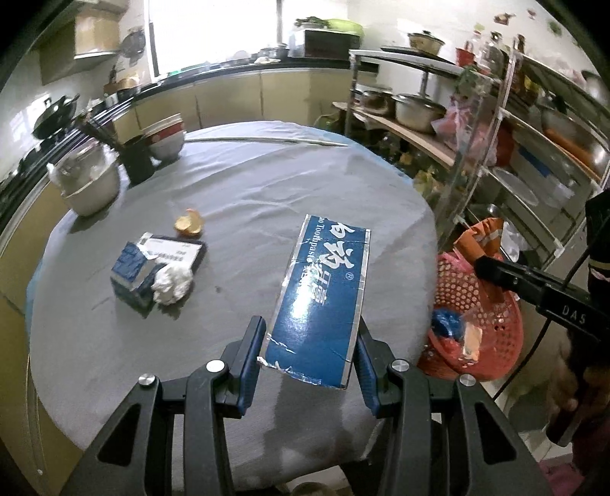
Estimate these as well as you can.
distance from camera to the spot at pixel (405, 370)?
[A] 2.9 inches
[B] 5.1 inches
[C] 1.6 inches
A

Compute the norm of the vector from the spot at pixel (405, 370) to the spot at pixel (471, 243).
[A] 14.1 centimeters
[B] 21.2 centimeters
A

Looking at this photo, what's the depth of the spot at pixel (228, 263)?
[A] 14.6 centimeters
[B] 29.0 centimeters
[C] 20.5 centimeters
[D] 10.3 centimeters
B

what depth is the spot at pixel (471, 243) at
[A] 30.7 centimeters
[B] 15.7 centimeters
B

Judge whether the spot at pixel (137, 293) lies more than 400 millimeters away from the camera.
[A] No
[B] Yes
A

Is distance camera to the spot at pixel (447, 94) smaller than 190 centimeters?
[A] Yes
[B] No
A

